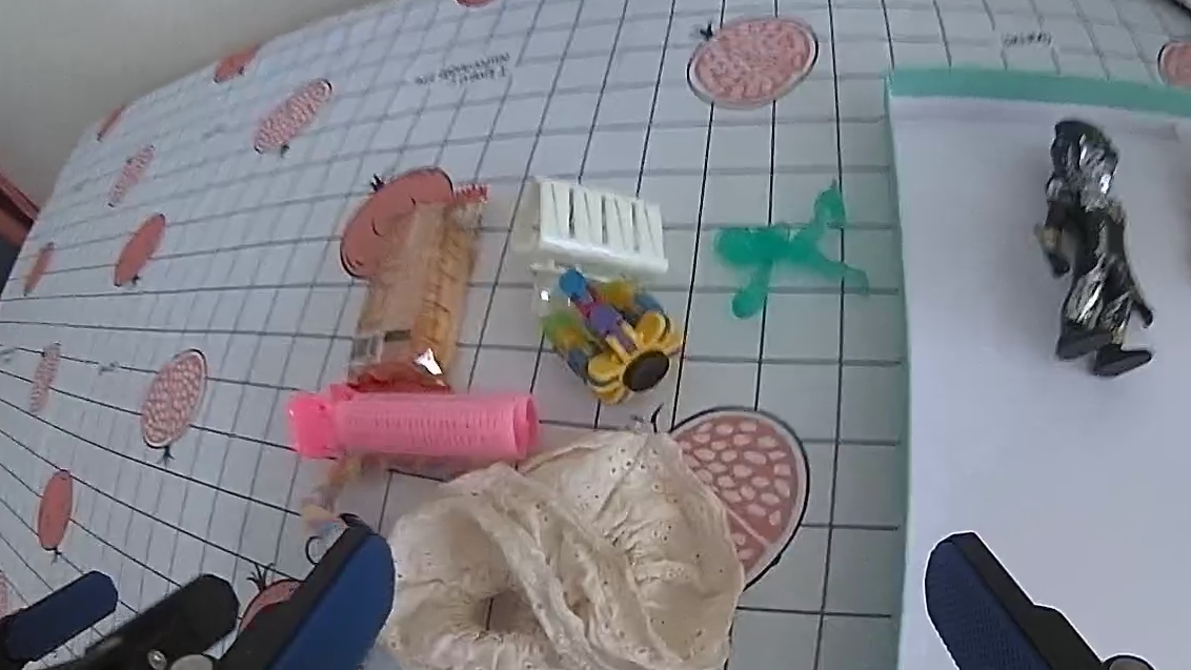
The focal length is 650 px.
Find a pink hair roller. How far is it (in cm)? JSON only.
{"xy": [418, 427], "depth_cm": 22.4}
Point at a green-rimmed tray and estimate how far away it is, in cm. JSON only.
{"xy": [1152, 515], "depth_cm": 16.7}
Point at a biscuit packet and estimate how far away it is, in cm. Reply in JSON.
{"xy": [418, 287], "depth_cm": 25.4}
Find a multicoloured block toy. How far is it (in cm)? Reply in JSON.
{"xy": [612, 329], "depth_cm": 20.8}
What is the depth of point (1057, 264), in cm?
18.4
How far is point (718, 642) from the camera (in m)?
0.180
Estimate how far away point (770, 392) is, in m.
0.226
